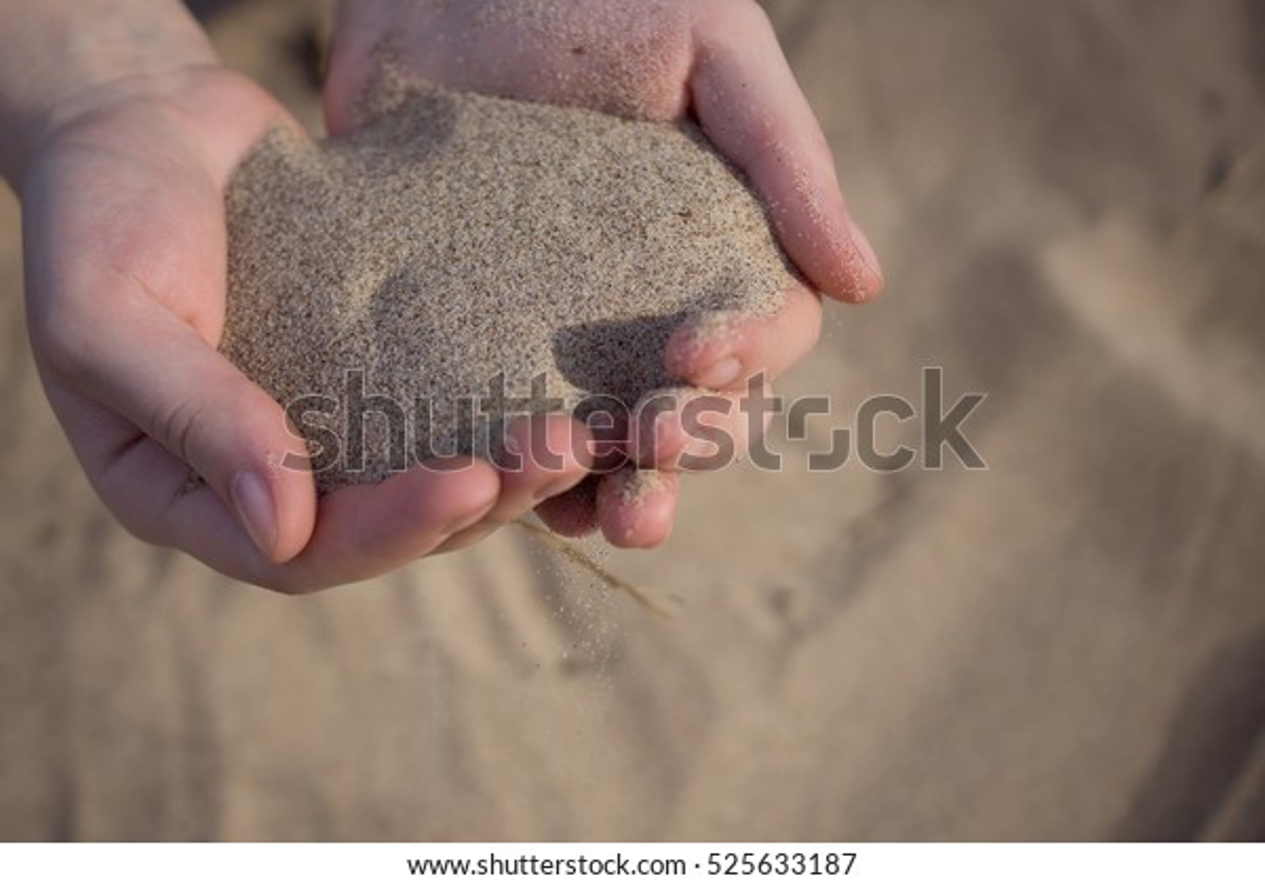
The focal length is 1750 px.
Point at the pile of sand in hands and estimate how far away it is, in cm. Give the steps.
Position in the image: (479, 270)
Endpoints: (230, 317), (766, 220)
Size in the image = √((766 − 230)² + (317 − 220)²) = 545 px
Real size ≈ 11.5 cm
Distance = focal length × real size / size in the image = 1750 × 11.5 / 545 = 36.9 cm
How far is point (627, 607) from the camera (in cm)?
46.6
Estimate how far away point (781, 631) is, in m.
0.467
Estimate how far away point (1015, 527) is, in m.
0.475
